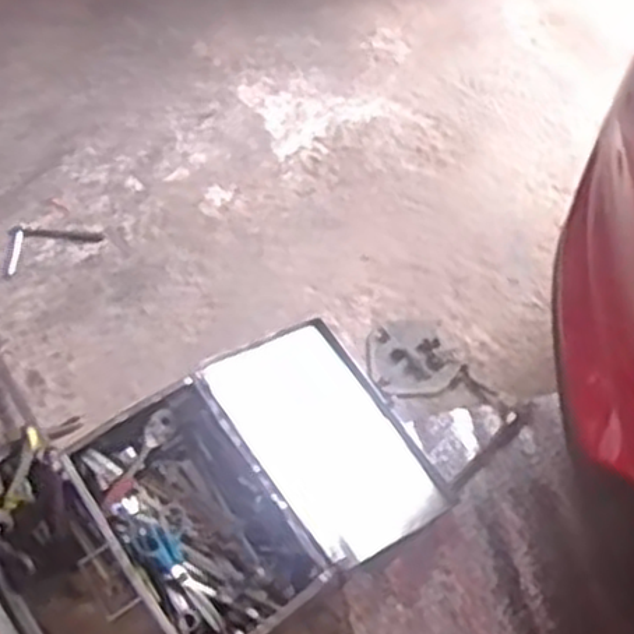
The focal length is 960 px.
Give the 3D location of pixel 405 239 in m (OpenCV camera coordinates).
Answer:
(0.167, -0.146, 1.803)

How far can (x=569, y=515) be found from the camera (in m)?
1.536

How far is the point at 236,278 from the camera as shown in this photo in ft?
5.784

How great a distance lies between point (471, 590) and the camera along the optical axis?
1.467 metres

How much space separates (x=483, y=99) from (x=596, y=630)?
3.505 ft

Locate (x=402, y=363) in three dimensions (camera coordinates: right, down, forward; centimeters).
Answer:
(14.9, 8.1, 166.6)

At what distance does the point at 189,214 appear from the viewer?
1.802 metres

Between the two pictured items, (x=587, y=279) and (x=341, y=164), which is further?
(x=341, y=164)

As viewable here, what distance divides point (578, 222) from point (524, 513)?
488 millimetres

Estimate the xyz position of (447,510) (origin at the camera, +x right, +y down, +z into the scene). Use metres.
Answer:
(0.207, 0.305, 1.521)

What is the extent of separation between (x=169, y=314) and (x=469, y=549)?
25.50 inches

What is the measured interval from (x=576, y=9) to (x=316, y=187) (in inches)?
31.09

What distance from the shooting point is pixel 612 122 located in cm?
120.5

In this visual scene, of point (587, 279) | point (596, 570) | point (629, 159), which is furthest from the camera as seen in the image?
point (596, 570)

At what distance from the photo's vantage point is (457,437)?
1.581m

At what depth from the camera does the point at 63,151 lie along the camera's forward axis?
191.7 centimetres

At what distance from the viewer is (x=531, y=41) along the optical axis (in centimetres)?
207.6

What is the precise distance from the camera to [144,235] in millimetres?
1785

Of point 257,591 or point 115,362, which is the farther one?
point 115,362

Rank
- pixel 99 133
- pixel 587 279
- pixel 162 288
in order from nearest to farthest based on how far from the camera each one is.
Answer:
pixel 587 279
pixel 162 288
pixel 99 133

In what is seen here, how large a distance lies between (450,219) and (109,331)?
65.7 centimetres

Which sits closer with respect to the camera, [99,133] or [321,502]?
[321,502]

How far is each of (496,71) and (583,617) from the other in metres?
1.129
